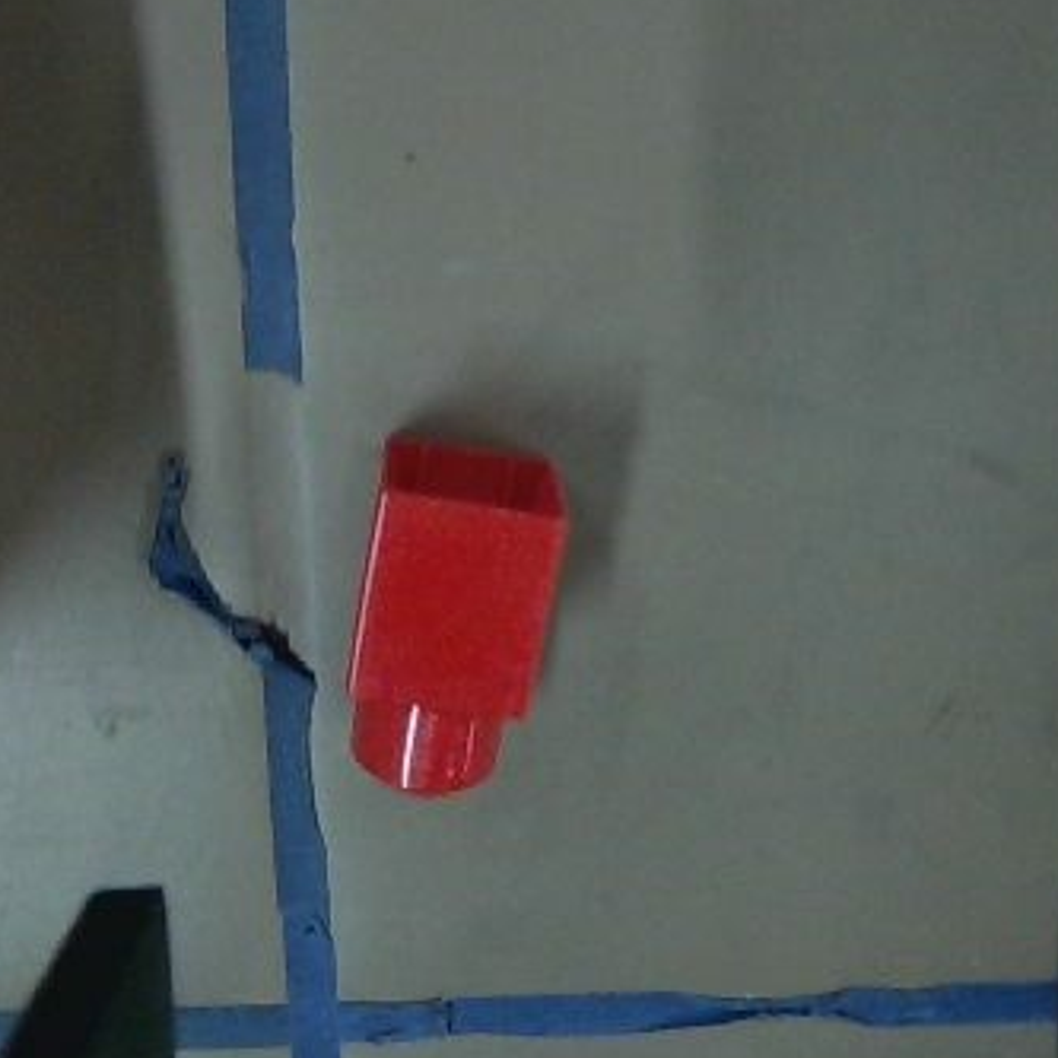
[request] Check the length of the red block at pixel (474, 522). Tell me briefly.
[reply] About 2 inches.
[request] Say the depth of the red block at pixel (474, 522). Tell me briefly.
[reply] Around 9 inches.
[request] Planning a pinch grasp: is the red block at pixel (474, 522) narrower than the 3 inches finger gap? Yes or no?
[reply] Yes
